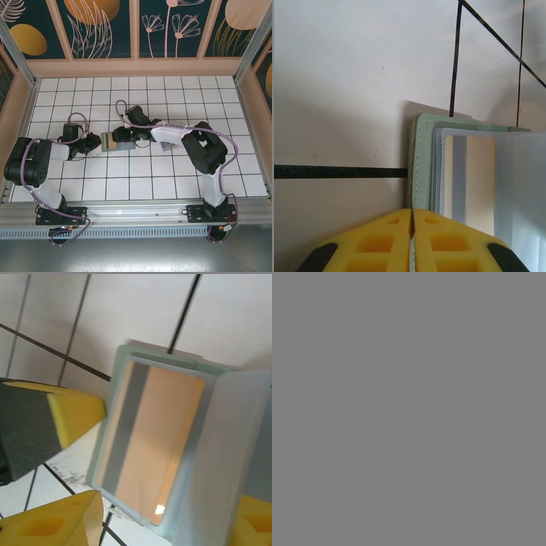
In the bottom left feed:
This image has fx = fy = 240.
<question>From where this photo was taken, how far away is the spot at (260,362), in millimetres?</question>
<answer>About 112 millimetres.</answer>
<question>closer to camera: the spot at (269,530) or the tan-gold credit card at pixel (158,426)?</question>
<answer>The spot at (269,530) is nearer the lens.</answer>
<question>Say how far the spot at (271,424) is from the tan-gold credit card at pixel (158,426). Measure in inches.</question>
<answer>I get 2.3 inches.</answer>
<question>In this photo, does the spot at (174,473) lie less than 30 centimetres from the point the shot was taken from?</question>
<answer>Yes.</answer>
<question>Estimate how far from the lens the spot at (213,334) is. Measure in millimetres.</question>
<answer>Roughly 127 millimetres.</answer>
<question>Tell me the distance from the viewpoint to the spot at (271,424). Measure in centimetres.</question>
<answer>The camera is 10.7 centimetres from the spot at (271,424).</answer>
